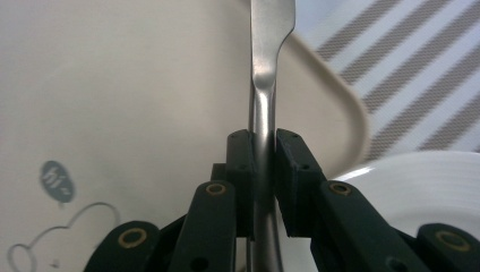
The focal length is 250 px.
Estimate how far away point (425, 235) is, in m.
0.056
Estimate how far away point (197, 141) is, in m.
0.160
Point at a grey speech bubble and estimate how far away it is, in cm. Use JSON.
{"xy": [56, 180], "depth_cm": 16.0}
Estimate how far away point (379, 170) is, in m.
0.120
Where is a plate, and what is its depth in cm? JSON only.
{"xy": [126, 70], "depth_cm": 17.1}
